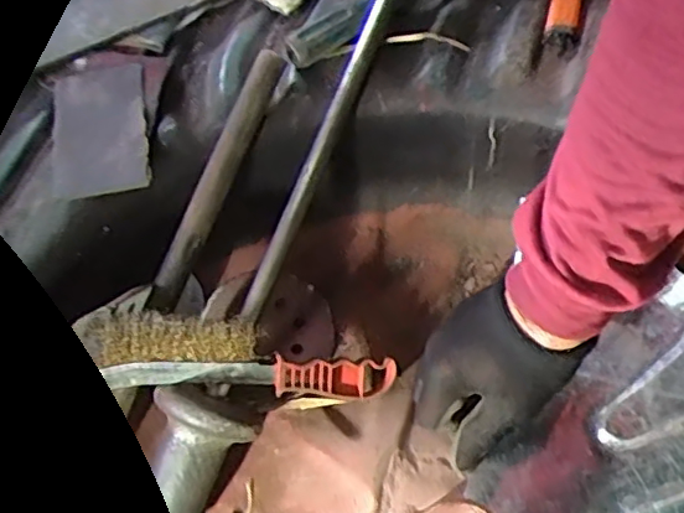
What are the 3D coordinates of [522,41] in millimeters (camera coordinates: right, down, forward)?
(139, -166, 538)

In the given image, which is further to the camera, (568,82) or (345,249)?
(345,249)

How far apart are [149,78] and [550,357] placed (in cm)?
38.0

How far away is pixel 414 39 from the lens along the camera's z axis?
0.56 metres

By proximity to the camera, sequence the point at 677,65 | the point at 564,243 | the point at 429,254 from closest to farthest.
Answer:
the point at 677,65
the point at 564,243
the point at 429,254

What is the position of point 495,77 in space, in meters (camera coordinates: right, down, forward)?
(0.118, -0.137, 0.536)

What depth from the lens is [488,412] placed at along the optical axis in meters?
0.47

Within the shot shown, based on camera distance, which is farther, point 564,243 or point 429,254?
point 429,254

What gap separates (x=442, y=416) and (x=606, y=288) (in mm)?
145

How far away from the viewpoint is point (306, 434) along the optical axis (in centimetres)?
53.8

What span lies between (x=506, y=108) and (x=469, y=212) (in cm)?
11.6

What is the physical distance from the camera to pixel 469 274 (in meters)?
0.62

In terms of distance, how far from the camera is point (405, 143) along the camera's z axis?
57.5 centimetres

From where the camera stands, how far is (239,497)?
1.750 ft

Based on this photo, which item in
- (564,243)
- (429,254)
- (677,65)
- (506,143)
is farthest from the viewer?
(429,254)

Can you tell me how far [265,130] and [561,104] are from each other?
226 mm

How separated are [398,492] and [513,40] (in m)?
0.35

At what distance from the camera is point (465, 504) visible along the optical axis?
0.44 m

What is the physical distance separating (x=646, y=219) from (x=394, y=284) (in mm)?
273

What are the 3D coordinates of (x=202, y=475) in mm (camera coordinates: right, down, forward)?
(-100, 156, 499)

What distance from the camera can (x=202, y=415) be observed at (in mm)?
473

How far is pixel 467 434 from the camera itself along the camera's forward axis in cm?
48.9
